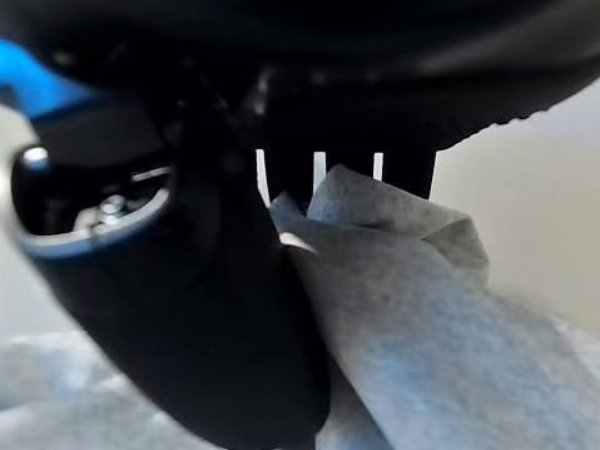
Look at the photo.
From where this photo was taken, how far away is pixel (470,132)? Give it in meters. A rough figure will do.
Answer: 0.09
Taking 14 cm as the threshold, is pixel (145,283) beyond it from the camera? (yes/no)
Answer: No
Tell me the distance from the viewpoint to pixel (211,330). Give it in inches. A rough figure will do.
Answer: 3
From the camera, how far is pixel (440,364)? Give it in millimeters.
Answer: 86
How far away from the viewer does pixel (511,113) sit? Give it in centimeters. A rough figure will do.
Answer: 8
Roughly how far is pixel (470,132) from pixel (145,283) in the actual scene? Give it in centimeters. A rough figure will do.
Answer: 7
